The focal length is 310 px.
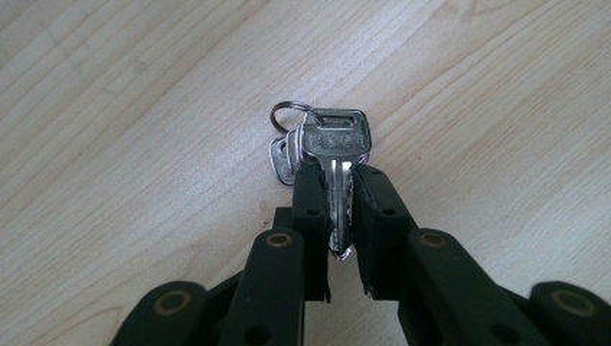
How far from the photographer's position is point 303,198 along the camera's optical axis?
8.4 centimetres

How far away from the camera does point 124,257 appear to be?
12.3cm

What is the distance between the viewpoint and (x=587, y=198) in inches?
4.69

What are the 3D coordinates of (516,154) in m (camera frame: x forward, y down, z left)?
(0.120, -0.007, -0.082)

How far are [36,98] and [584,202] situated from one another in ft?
0.721

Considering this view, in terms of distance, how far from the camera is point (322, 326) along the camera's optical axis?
12.0cm

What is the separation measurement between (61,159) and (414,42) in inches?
5.84

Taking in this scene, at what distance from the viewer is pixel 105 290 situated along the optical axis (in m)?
0.123

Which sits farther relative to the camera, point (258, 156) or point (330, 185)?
point (258, 156)

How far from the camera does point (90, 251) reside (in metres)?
0.123

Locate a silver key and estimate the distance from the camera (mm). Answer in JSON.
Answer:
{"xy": [332, 144], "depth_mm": 97}

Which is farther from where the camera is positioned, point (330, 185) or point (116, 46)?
point (116, 46)

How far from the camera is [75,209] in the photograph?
0.407ft

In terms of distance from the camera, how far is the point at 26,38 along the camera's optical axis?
0.126 m

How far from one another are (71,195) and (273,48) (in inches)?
3.93

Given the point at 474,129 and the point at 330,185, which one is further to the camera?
the point at 474,129

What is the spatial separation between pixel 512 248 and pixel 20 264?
0.193 meters

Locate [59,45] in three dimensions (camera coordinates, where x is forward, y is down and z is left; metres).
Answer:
(0.126, -0.052, 0.100)
